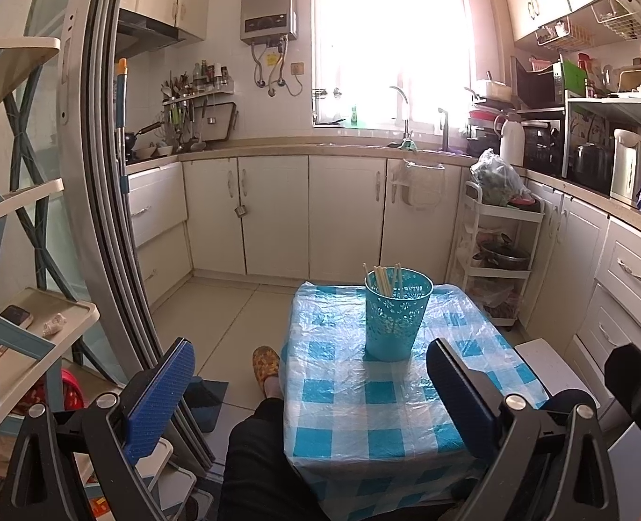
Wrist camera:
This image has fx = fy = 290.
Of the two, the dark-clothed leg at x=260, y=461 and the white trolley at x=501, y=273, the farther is the white trolley.
